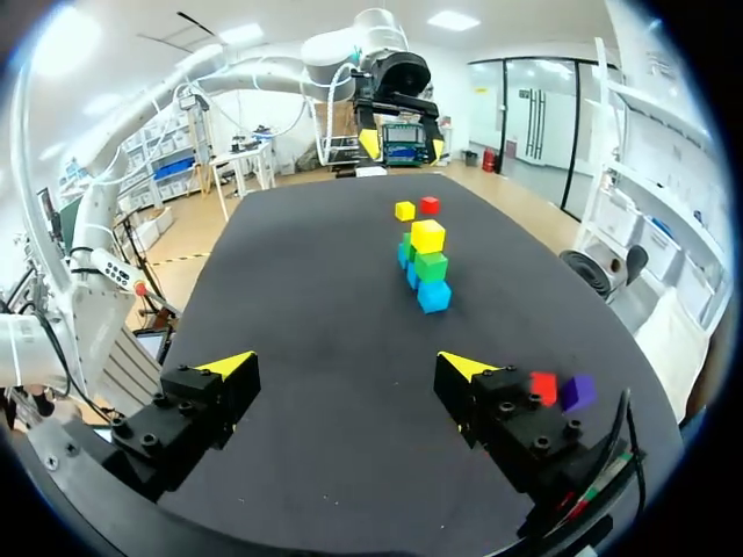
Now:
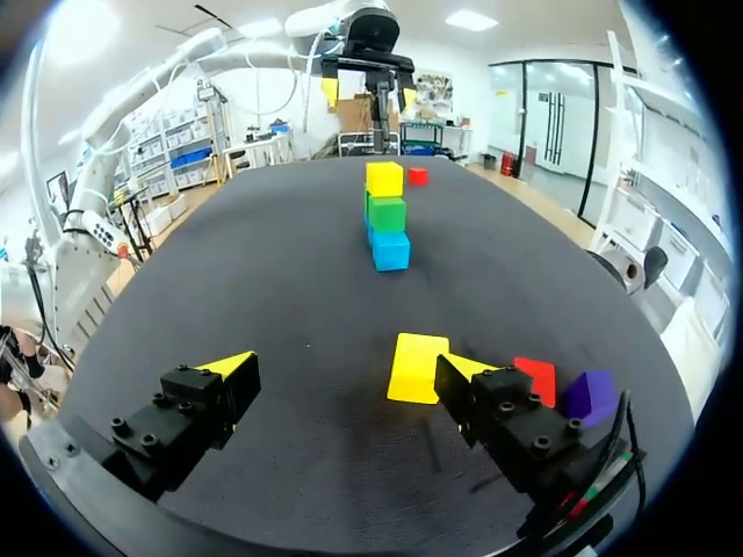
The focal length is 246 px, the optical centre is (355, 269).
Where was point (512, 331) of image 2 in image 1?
[524, 351]
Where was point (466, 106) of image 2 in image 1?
[446, 104]
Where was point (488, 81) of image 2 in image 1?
[467, 79]
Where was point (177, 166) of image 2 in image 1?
[160, 177]
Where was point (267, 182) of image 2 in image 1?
[281, 209]
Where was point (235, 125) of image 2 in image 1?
[217, 133]
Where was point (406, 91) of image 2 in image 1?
[436, 142]
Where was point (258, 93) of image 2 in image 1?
[238, 96]
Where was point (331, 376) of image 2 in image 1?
[417, 401]
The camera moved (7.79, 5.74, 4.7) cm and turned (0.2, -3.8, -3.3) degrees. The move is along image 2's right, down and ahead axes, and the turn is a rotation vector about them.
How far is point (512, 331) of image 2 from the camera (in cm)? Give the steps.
In image 1: (524, 351)
Lens distortion: too large to triangulate
Depth by eye ≈ 16.4 cm
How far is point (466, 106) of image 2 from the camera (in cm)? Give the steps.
In image 1: (446, 104)
Lens distortion: too large to triangulate
Depth by eye ≈ 368.6 cm
